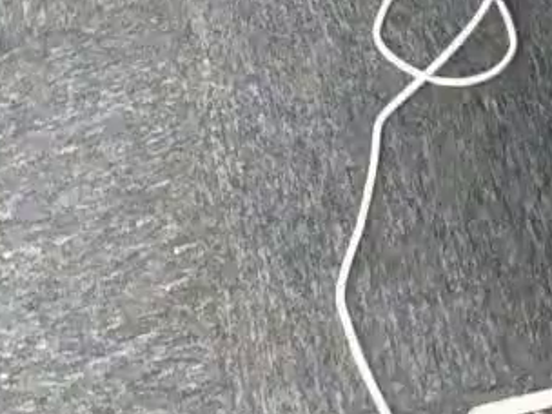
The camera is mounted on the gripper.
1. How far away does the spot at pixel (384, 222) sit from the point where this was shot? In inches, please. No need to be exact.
The depth is 26 in.
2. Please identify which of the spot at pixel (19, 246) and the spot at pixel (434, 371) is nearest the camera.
The spot at pixel (434, 371).
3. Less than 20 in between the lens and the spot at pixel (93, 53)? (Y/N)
N
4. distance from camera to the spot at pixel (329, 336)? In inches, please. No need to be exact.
26 in from the camera.
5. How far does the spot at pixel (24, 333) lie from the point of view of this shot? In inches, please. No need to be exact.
Looks like 29 in.
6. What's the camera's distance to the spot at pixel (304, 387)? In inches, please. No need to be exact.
I'd estimate 25 in.
